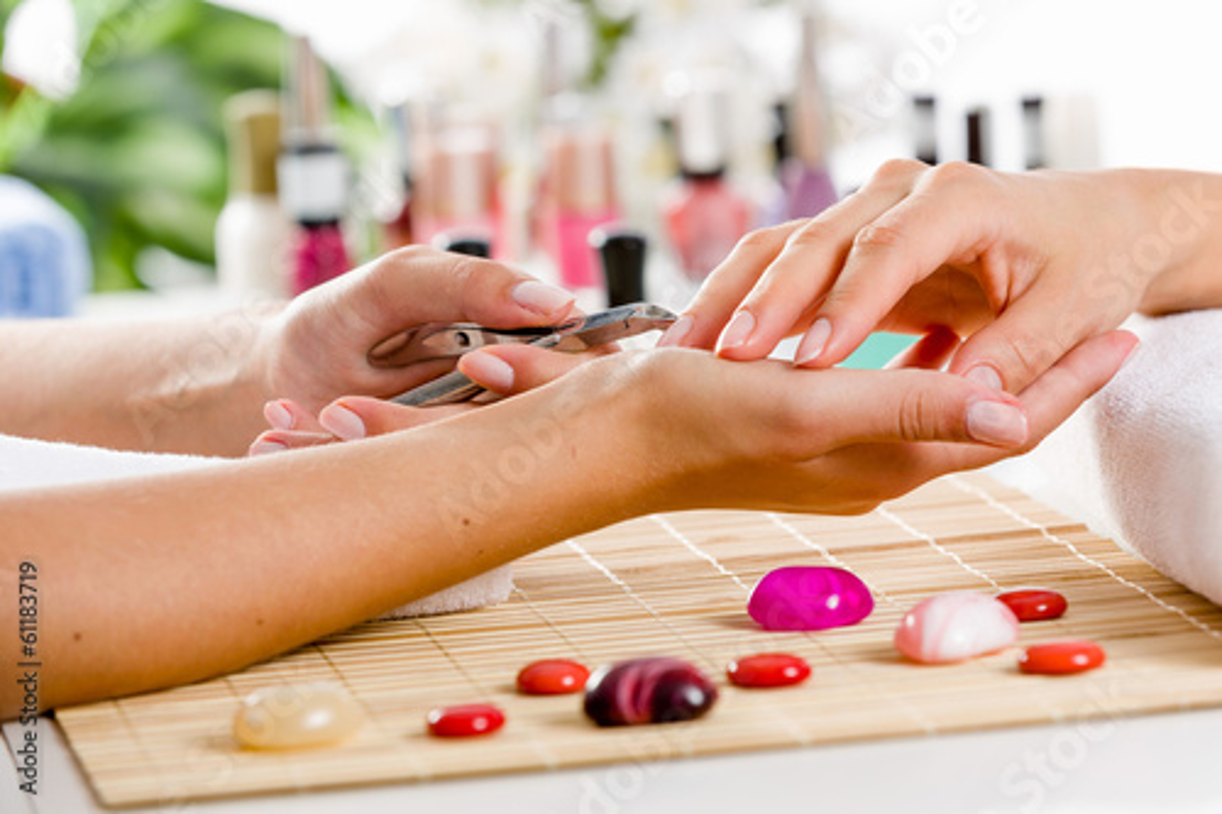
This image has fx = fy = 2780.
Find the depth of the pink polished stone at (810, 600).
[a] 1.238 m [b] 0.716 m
b
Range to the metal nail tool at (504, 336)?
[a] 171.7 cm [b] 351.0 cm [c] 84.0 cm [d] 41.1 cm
c
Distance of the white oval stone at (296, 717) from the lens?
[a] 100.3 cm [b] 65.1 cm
b
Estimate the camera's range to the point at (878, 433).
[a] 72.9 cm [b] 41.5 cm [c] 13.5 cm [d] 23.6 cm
a
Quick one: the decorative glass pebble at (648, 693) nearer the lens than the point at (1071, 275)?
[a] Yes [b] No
a
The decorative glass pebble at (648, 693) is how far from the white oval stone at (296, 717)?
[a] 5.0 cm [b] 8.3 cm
b
